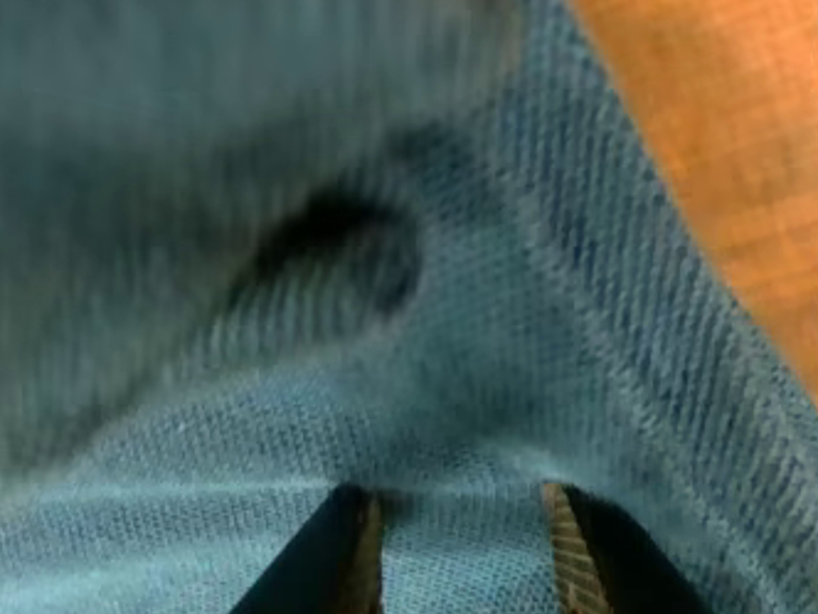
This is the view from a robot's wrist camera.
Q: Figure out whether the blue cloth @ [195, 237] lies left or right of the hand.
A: Left.
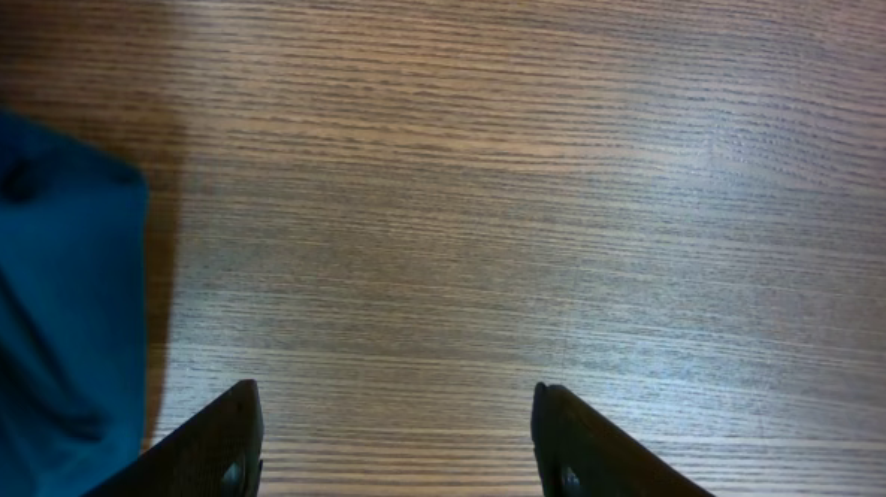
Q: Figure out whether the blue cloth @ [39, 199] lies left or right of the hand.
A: Left.
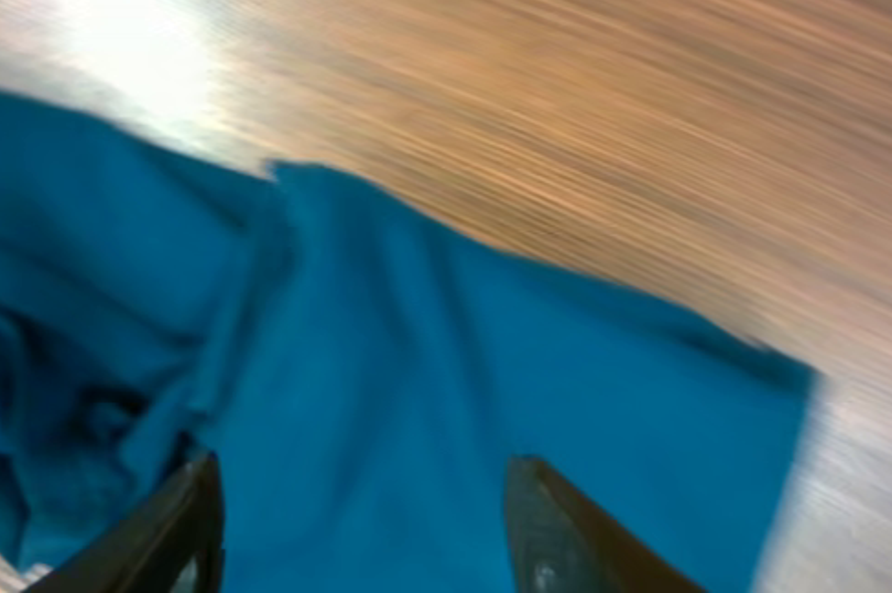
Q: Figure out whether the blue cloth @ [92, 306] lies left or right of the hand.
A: Left.
